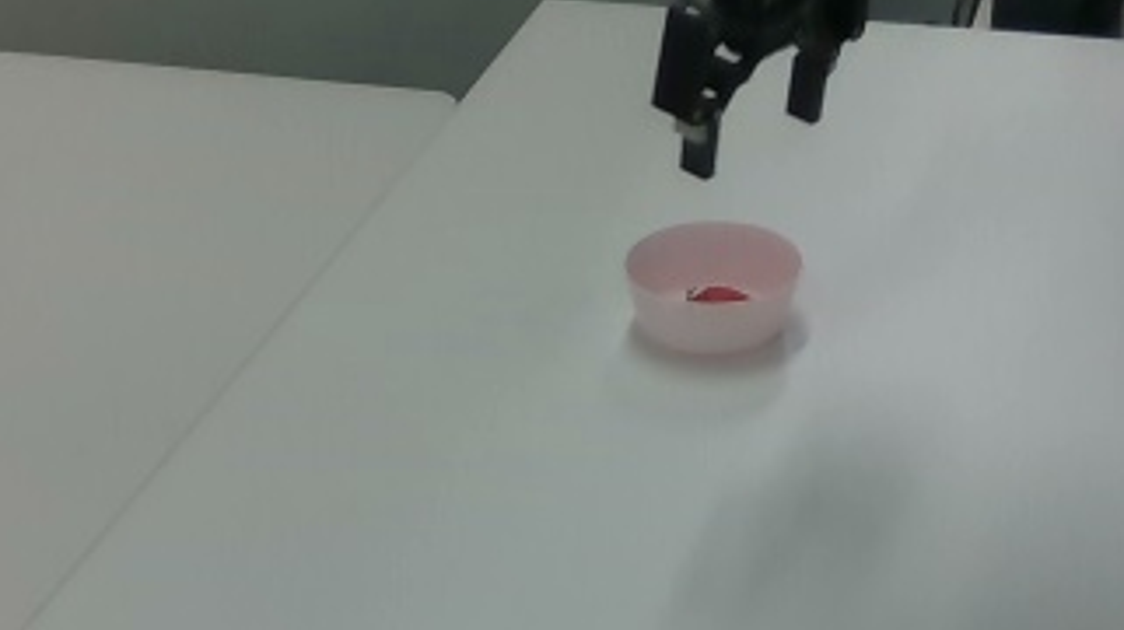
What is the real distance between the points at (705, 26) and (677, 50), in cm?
2.5
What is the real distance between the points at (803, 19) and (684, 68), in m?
0.08
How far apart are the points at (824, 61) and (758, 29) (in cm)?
8.0
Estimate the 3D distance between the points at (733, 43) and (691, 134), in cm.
5.5
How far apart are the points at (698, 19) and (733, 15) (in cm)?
2.6
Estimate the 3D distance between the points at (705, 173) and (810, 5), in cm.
10.6
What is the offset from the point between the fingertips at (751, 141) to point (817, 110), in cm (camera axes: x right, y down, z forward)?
4.0, -2.0, 0.9
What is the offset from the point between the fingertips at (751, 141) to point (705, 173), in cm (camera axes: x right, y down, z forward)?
-3.1, 2.4, -3.2
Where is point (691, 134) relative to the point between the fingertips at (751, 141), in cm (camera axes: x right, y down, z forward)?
-4.0, 0.5, -4.5
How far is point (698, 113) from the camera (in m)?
1.16
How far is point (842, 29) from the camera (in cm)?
122.2
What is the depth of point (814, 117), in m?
1.24
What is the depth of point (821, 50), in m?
1.21
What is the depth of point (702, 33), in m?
1.13
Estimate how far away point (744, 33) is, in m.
1.15
